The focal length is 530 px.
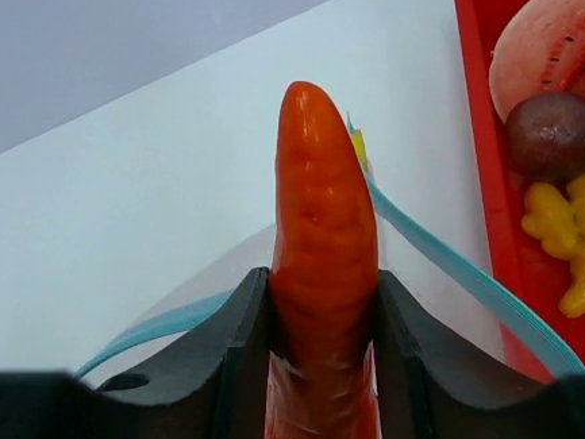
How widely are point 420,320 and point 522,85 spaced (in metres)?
0.319

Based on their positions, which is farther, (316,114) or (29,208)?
(29,208)

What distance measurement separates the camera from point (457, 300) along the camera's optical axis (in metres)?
0.350

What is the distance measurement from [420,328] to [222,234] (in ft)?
1.188

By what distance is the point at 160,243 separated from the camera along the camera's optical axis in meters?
0.469

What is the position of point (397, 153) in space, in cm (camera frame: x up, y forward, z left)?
(5.4, 42.6, -8.6)

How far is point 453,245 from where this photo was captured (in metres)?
0.370

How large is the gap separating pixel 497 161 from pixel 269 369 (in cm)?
25.9

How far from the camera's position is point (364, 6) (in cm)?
52.6

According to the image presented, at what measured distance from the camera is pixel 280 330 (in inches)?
3.97

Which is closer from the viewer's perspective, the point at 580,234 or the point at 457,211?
the point at 580,234

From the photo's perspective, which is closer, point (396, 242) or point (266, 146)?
point (396, 242)

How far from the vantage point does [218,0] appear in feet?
1.723

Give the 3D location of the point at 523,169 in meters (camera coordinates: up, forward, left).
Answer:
(0.032, 0.332, -0.149)

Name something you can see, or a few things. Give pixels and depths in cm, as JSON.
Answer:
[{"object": "white table", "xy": [93, 251], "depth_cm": 49.3}, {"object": "red tray", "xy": [492, 157], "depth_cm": 30.6}, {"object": "pink watermelon slice", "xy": [573, 22], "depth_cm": 35.9}, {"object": "bright orange carrot", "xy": [323, 292], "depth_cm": 11.8}]

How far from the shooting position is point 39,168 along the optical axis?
0.581m

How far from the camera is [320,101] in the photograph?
11.2 cm

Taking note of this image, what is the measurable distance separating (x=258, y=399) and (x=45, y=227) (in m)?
0.523
